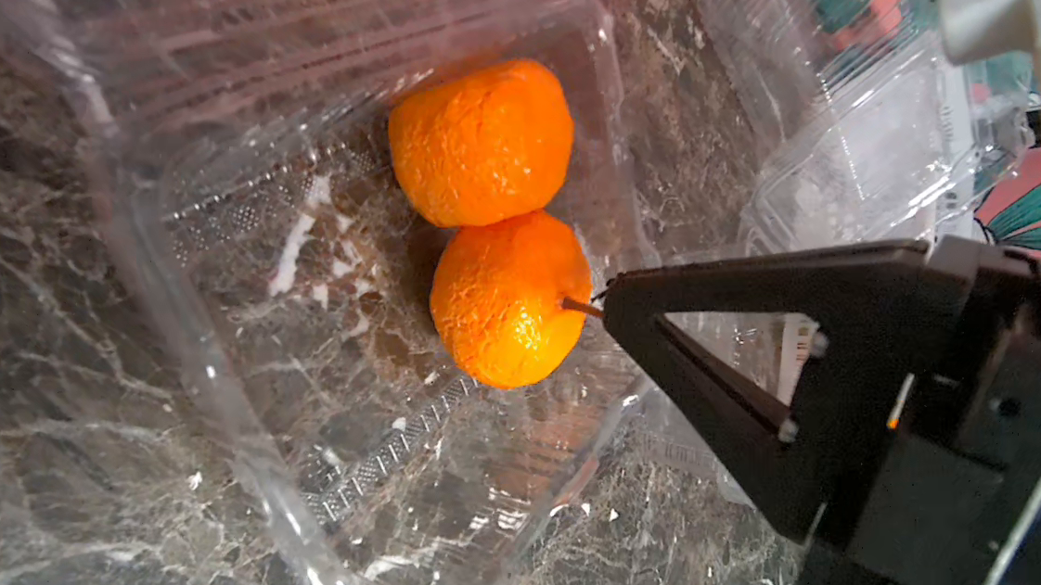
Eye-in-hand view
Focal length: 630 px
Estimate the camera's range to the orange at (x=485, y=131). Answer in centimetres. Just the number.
17.8
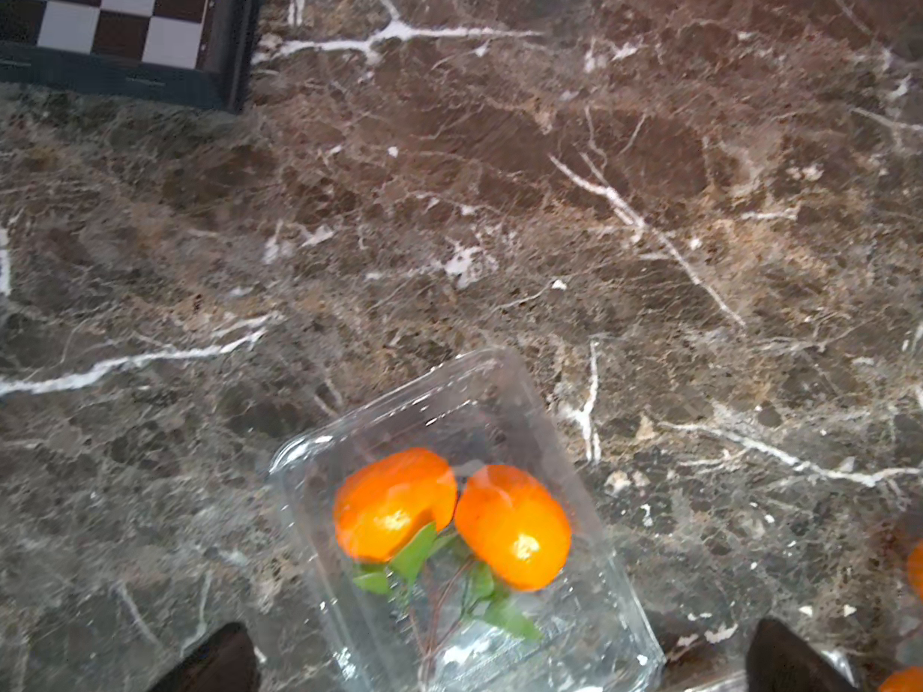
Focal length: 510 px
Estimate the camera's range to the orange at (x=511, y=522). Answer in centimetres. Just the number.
24.0
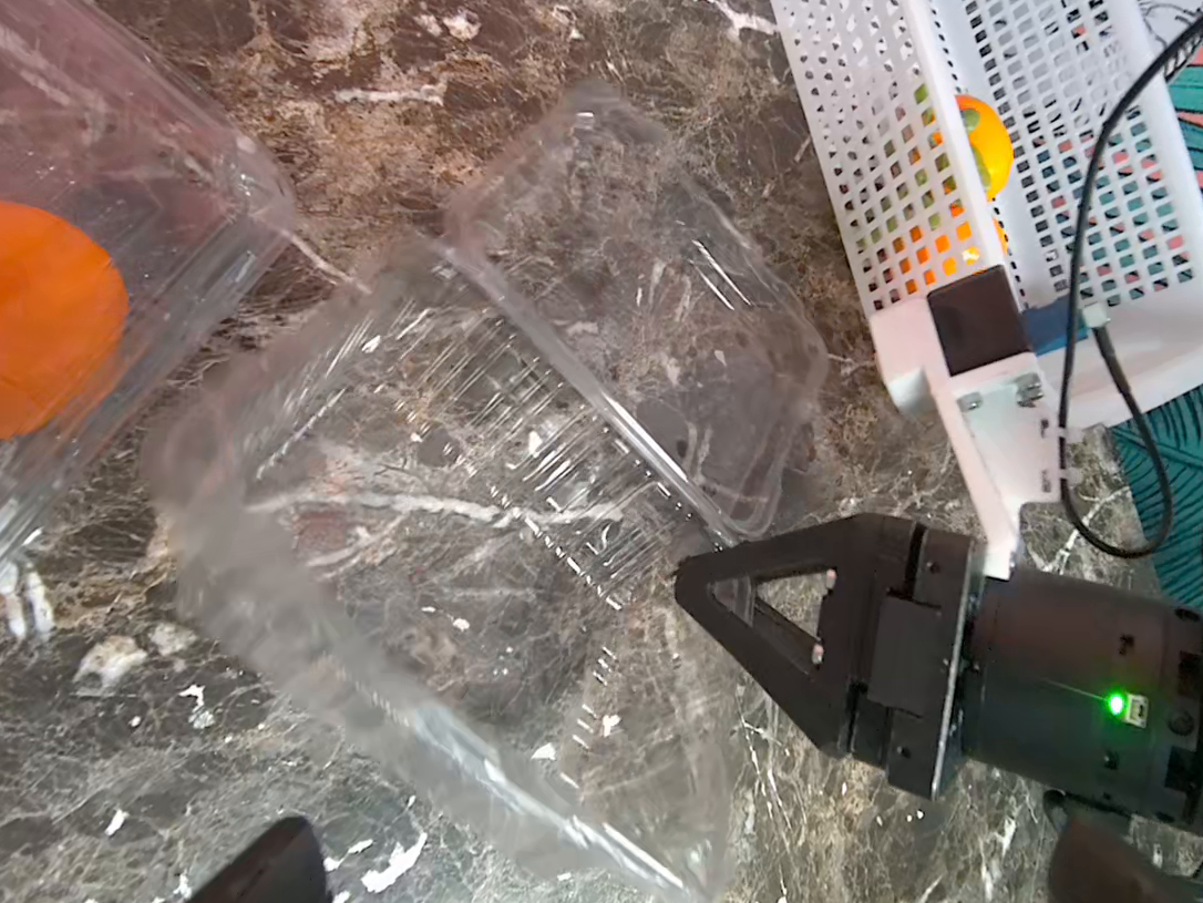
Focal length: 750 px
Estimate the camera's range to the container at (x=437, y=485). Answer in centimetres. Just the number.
27.2
